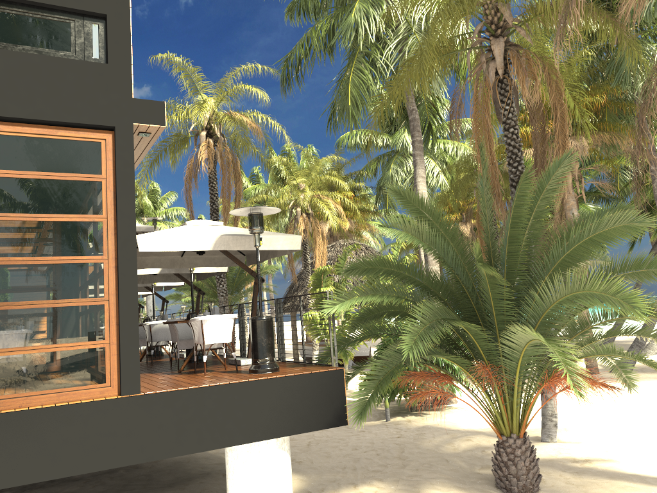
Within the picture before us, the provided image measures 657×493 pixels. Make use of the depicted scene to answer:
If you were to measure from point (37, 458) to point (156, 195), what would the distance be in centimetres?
4939

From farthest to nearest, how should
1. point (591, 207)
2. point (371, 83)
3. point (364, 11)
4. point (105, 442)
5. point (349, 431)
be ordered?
point (591, 207) → point (371, 83) → point (364, 11) → point (349, 431) → point (105, 442)

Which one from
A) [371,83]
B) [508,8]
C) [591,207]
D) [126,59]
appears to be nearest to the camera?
[126,59]

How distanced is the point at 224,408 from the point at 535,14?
824cm

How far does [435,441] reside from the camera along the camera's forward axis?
1034cm

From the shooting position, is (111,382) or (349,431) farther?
(349,431)

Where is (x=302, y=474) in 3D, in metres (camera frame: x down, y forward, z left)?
(3.74, 8.93, 0.41)

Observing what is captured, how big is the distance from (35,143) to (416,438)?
816 centimetres

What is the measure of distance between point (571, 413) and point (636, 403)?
2061mm

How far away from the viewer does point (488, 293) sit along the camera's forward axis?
7369 millimetres

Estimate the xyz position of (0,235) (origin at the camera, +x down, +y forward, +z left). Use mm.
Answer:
(-4, 5734, 3302)

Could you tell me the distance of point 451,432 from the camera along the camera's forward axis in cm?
1092

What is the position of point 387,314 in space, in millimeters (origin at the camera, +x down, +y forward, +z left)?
(1273, 9222, -962)

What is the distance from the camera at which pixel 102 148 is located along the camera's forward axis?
6.33m

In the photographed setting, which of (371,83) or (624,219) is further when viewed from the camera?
(371,83)

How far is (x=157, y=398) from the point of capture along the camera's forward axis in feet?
20.1

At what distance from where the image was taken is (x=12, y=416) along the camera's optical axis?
5474mm

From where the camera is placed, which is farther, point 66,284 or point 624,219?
point 624,219

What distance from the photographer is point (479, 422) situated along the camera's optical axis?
11845 mm

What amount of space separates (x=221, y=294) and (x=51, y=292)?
16.6 m

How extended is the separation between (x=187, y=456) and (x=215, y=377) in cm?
442

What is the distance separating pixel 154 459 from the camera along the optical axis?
602 cm

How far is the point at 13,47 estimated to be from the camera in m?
6.04
